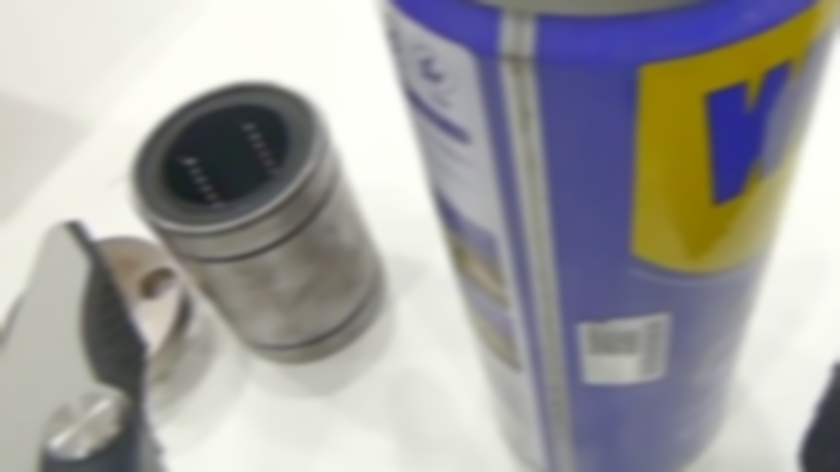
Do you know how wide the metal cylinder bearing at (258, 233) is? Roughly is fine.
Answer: Roughly 2 inches.
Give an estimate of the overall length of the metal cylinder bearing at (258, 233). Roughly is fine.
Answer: Roughly 3 inches.
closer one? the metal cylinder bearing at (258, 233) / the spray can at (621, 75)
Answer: The spray can.
